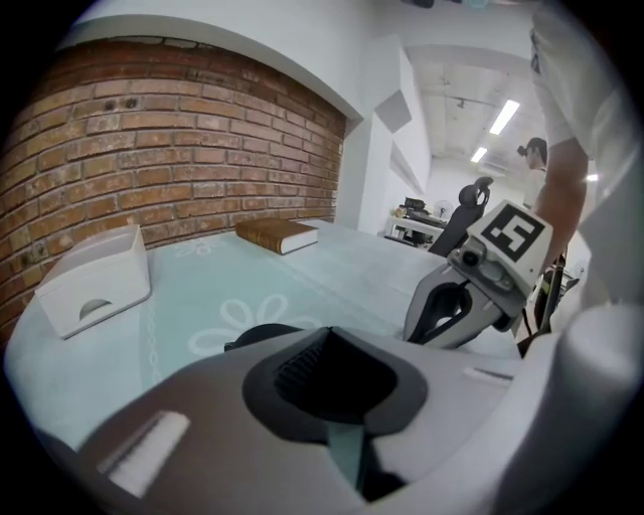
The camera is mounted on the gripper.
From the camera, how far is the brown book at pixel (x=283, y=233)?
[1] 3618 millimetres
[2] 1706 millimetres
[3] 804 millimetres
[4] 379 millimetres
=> [4] 379 millimetres
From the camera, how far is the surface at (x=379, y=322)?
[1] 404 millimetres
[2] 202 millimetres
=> [2] 202 millimetres
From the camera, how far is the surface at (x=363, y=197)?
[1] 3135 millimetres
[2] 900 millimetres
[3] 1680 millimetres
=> [2] 900 millimetres
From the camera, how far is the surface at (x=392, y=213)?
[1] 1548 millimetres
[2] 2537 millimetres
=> [1] 1548 millimetres
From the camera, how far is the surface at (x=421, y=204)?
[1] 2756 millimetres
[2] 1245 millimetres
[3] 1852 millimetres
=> [3] 1852 millimetres
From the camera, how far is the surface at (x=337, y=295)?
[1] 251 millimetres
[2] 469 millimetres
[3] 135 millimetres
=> [1] 251 millimetres
